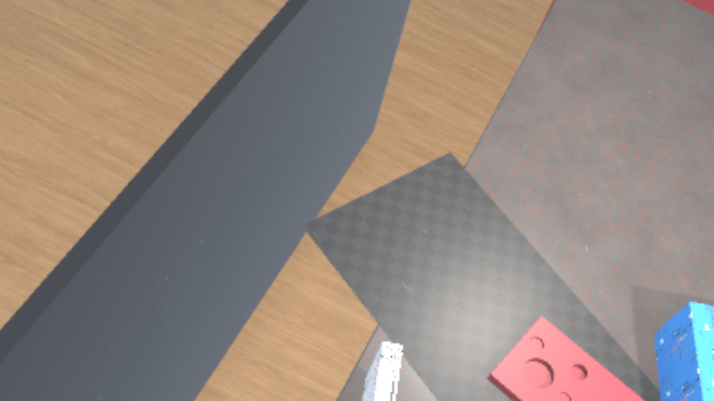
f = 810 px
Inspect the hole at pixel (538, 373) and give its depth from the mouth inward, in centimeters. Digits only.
1.0
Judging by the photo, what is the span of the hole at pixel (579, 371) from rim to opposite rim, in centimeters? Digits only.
2.0
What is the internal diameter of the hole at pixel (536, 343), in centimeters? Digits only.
1.9
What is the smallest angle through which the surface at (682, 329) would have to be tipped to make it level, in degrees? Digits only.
90
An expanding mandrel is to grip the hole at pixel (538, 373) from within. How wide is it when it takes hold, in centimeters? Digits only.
3.8
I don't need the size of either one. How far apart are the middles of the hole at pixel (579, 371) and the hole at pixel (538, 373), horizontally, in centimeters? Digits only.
5.1
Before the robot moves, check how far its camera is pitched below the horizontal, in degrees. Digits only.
53
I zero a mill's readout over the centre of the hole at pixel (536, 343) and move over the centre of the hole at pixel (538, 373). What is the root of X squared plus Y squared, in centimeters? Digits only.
3.7
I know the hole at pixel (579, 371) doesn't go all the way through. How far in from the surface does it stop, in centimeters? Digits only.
0.9
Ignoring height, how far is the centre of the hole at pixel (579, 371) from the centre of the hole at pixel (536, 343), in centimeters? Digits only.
5.9
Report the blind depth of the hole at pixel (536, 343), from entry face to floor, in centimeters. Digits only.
0.4
